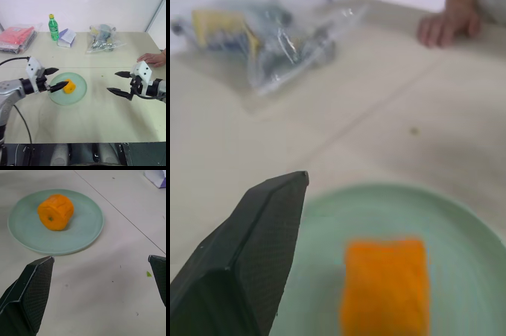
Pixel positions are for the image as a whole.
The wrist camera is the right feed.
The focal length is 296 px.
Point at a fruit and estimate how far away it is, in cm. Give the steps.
Location: (385, 284)
Endpoints: (344, 287), (429, 287)
Apparent size = 429 − 344 = 85 px
Physical size ≈ 4.8 cm
Distance from the camera = focal length × physical size ÷ apparent size = 296 × 4.8 ÷ 85 = 16.7 cm
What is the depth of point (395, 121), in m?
0.370
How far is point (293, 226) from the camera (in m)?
0.087
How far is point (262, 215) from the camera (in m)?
0.067
